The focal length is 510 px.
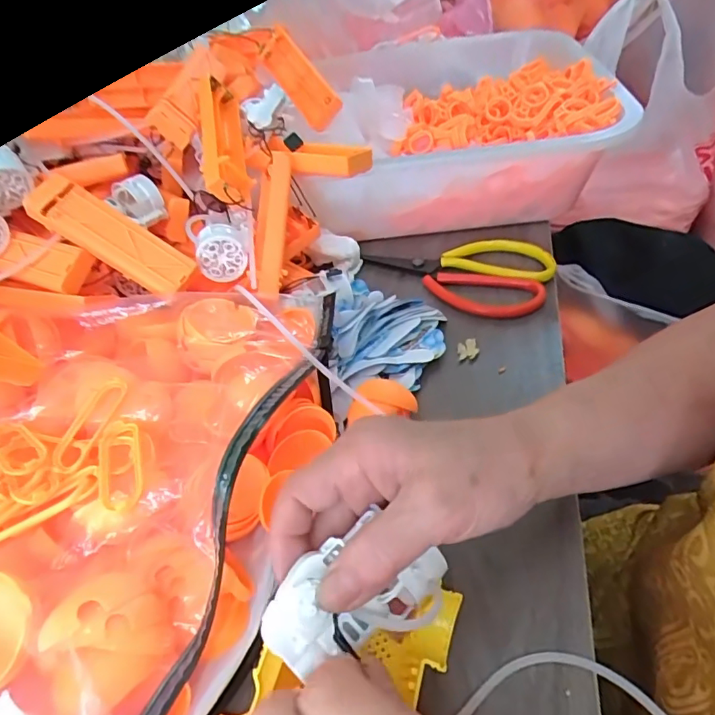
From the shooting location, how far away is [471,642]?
0.23 meters

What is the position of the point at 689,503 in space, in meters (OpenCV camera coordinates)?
(0.209, 0.092, 0.322)

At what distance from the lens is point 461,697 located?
0.22 m

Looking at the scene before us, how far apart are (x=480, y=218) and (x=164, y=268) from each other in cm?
27.2

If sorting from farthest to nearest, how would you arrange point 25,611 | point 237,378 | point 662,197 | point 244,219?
1. point 662,197
2. point 244,219
3. point 237,378
4. point 25,611

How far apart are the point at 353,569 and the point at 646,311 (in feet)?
1.50

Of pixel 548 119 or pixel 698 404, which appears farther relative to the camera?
pixel 548 119

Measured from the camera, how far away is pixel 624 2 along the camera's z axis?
533mm

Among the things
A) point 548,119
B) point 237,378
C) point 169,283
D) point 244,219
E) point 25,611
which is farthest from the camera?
point 548,119

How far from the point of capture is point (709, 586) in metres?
0.19

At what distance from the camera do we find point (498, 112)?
1.533 feet

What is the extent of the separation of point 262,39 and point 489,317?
320 mm

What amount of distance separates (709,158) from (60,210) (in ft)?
2.70

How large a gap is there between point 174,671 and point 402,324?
0.837 ft

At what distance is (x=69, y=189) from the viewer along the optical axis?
327 millimetres

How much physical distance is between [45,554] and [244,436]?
0.11 meters

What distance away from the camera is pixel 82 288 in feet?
1.11

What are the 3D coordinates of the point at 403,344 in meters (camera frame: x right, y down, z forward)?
(0.033, -0.009, 0.368)

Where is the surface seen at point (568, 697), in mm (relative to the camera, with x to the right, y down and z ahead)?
(89, 143, 215)

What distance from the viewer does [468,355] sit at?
1.179 feet

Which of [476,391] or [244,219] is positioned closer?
[476,391]

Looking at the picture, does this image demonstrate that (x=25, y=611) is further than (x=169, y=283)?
No

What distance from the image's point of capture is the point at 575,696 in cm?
21.5
